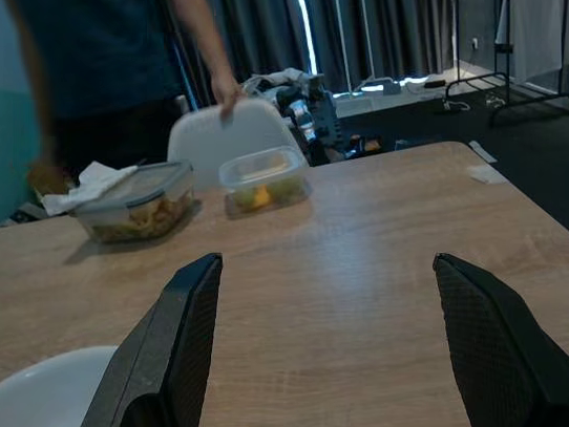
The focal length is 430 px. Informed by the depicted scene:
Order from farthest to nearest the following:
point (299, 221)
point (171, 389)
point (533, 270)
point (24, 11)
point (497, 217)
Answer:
1. point (24, 11)
2. point (299, 221)
3. point (497, 217)
4. point (533, 270)
5. point (171, 389)

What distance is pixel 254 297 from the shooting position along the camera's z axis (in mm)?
363

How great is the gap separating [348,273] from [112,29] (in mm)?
862

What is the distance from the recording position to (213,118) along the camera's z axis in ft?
3.064

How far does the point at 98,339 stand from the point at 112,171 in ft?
1.018

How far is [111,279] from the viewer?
454 mm

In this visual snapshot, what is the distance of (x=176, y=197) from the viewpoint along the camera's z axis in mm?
537

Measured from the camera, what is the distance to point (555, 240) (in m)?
0.339

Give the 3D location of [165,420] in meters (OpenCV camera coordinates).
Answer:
(-0.019, 0.032, 0.067)

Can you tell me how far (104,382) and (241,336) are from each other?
260mm

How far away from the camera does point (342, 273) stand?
36.6cm

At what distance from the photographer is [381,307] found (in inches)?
12.38

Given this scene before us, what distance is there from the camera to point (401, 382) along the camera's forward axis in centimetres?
24.9

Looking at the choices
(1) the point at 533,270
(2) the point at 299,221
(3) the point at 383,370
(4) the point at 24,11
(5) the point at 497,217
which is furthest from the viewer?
(4) the point at 24,11

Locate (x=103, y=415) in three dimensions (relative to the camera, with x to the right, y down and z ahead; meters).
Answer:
(-0.027, 0.030, 0.062)

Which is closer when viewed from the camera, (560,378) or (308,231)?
(560,378)

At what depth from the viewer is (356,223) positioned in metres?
0.444

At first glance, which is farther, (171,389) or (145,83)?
(145,83)

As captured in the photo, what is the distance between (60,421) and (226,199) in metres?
0.363

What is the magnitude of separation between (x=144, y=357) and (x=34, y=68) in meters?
1.113

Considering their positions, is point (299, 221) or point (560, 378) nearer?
point (560, 378)

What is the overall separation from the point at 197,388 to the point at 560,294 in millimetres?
287

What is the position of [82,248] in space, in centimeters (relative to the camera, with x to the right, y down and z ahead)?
(-26.4, 4.5, 55.4)
